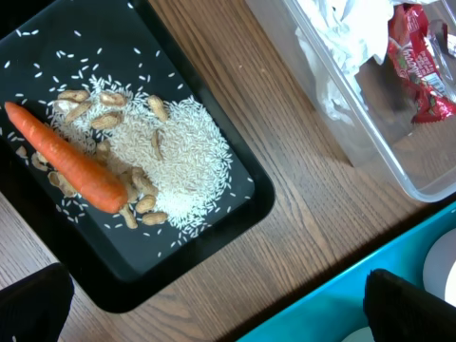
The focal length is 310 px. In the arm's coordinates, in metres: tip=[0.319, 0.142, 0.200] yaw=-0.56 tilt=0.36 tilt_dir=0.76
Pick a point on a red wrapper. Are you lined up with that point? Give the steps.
Red wrapper: at (432, 93)
Spot straight below the gripper: (199, 184)
Gap right in the picture ≈ 0.183 m
Gap up in the picture ≈ 0.082 m
Picture right, in the arm's axes = (cos(yaw), sin(yaw)) = (cos(-0.56), sin(-0.56)) = (0.847, -0.531)
Picture up, in the arm's axes = (-sin(yaw), cos(yaw)) = (0.531, 0.847)
Move = gap right · picture right + gap up · picture up = 0.183 · (0.847, -0.531) + 0.082 · (0.531, 0.847) = (0.199, -0.028) m
New position = tip + move = (0.319, 0.142) + (0.199, -0.028) = (0.518, 0.114) m
Length of the move = √(0.199² + (-0.028)²) = 0.201 m
Lined up (within 0.02 m)? 0.201 ≥ 0.02, so no
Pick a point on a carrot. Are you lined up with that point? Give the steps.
Carrot: at (90, 179)
Spot straight below the gripper: (199, 184)
Gap right in the picture ≈ -0.092 m
Gap up in the picture ≈ 0.008 m
Picture right, in the arm's axes = (cos(yaw), sin(yaw)) = (cos(-0.56), sin(-0.56)) = (0.847, -0.531)
Picture up, in the arm's axes = (-sin(yaw), cos(yaw)) = (0.531, 0.847)
Move = gap right · picture right + gap up · picture up = -0.092 · (0.847, -0.531) + 0.008 · (0.531, 0.847) = (-0.074, 0.056) m
New position = tip + move = (0.319, 0.142) + (-0.074, 0.056) = (0.245, 0.198) m
Length of the move = √((-0.074)² + 0.056²) = 0.093 m
Lined up (within 0.02 m)? 0.093 ≥ 0.02, so no
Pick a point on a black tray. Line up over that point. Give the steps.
Black tray: at (118, 288)
Spot straight below the gripper: (199, 184)
Gap right in the picture ≈ -0.078 m
Gap up in the picture ≈ -0.103 m
Picture right, in the arm's axes = (cos(yaw), sin(yaw)) = (cos(-0.56), sin(-0.56)) = (0.847, -0.531)
Picture up, in the arm's axes = (-sin(yaw), cos(yaw)) = (0.531, 0.847)
Move = gap right · picture right + gap up · picture up = -0.078 · (0.847, -0.531) + (-0.103) · (0.531, 0.847) = (-0.121, -0.046) m
New position = tip + move = (0.319, 0.142) + (-0.121, -0.046) = (0.198, 0.096) m
Length of the move = √((-0.121)² + (-0.046)²) = 0.129 m
Lined up before the move (within 0.02 m)? 0.129 ≥ 0.02, so no
